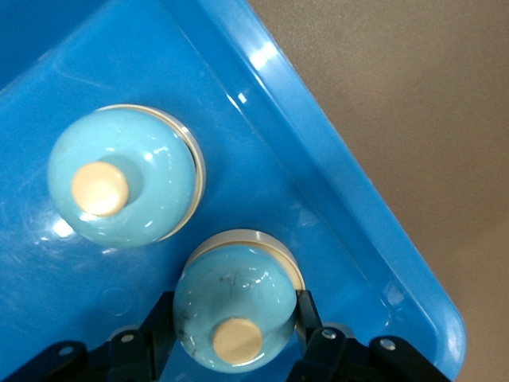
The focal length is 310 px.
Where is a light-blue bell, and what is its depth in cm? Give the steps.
Location: (236, 313)
Endpoints: (173, 309), (294, 309)
Apparent span = 294 − 173 = 121 px
Physical span ≈ 5.2 cm
Depth = focal length × physical span / apparent span = 310 × 5.2 / 121 = 13.3 cm
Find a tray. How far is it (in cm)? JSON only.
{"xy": [359, 231], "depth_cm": 13.4}
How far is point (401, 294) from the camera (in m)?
0.144
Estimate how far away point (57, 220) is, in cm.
15.2
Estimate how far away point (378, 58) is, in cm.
14.8
